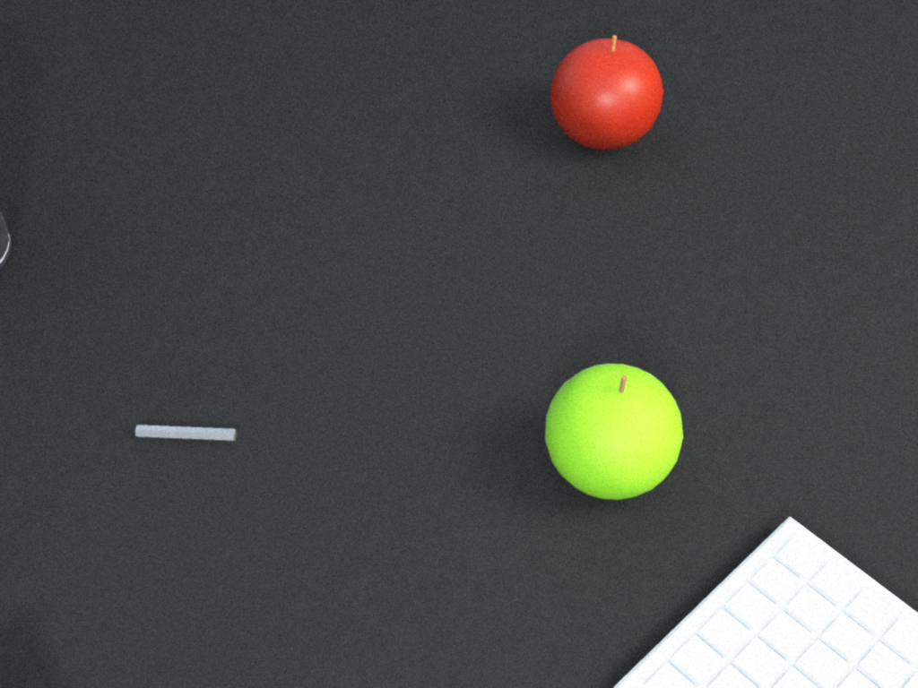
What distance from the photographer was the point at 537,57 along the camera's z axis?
2.685ft

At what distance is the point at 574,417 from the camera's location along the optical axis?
1.740 feet

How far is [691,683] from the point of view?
485 mm

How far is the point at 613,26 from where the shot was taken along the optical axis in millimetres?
848

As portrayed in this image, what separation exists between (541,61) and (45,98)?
34.6 cm

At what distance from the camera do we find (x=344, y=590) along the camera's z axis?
1.726 ft

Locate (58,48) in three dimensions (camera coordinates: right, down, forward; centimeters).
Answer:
(-28.6, -21.1, 81.2)

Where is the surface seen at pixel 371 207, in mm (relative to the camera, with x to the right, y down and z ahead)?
(-54, -85, 706)

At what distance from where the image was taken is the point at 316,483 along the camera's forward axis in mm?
566

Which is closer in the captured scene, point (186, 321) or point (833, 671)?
point (833, 671)

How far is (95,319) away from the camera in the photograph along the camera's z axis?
0.637 m

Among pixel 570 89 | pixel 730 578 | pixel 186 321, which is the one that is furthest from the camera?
pixel 570 89

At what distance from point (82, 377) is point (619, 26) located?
1.560 ft

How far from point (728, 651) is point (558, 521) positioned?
104 millimetres

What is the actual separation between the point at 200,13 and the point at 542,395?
1.425 ft

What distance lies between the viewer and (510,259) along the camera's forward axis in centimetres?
67.7

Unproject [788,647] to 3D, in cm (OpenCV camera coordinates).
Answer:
(14.3, 13.2, 49.4)

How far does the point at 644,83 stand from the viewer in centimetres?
70.5

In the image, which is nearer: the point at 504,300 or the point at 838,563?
the point at 838,563

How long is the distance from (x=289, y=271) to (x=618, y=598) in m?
0.274

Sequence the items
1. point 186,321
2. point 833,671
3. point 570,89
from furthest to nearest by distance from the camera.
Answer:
point 570,89, point 186,321, point 833,671

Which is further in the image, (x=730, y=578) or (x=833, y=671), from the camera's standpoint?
(x=730, y=578)
